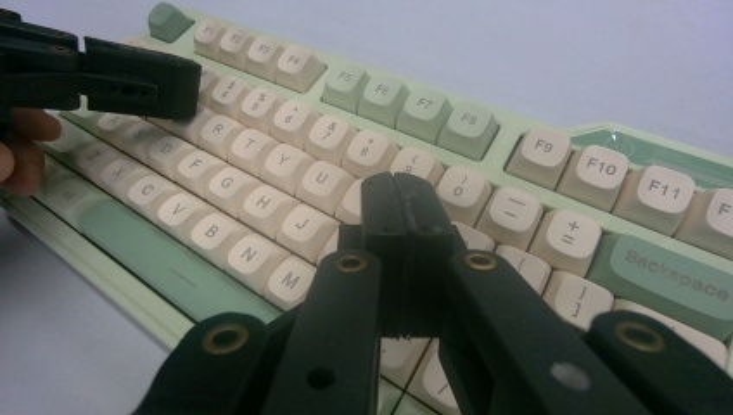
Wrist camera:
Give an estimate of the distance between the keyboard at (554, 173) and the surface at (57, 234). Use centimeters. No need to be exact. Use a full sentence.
The distance of the keyboard at (554, 173) from the surface at (57, 234) is about 19 centimeters.
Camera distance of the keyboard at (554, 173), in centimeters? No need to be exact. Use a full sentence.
The camera is separated from the keyboard at (554, 173) by 13 centimeters.
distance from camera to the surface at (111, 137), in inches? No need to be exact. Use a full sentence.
Seen from the camera, the surface at (111, 137) lies at a depth of 7 inches.
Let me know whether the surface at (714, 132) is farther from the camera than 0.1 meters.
Yes
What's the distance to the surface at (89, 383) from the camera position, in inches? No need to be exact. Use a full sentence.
From the lens, the surface at (89, 383) is about 6 inches away.
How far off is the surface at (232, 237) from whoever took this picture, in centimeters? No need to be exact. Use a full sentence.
Measured from the camera, the surface at (232, 237) is 13 centimeters away.
